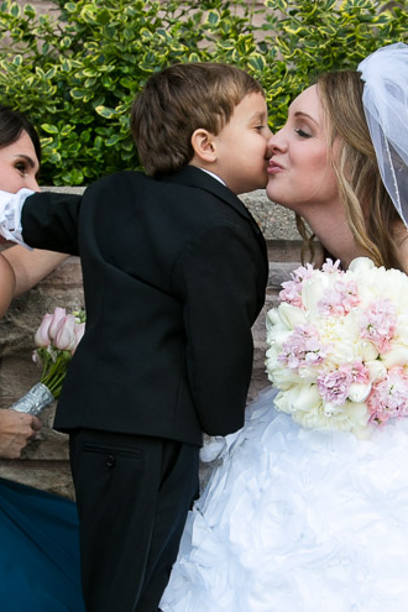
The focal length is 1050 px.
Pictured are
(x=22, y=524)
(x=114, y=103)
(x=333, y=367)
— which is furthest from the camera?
(x=114, y=103)

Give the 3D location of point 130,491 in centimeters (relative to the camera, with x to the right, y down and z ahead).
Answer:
(-19, 47, 267)

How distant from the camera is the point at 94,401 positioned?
2673 millimetres

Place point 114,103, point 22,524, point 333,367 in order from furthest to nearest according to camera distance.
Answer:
point 114,103
point 22,524
point 333,367

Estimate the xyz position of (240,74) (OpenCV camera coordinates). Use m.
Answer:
(0.10, -0.62, 2.88)

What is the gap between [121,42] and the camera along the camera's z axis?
420cm

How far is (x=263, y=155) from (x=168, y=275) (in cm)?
49

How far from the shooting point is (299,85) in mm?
4171

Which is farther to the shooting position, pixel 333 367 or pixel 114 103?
pixel 114 103

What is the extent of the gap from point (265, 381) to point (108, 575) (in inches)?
43.8

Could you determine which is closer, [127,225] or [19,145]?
[127,225]

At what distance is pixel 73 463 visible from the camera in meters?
2.75

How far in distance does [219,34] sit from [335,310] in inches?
88.2

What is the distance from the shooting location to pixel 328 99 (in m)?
2.88

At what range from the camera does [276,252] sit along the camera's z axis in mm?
3596

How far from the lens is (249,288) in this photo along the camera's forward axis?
269 centimetres

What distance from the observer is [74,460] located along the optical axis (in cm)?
274

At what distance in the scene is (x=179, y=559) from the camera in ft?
8.90

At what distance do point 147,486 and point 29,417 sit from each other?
2.05 ft

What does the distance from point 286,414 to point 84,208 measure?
0.77 m

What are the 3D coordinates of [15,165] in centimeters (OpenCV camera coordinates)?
(-57, -42, 322)

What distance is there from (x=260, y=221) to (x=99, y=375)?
1.07 m

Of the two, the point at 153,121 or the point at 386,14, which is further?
the point at 386,14
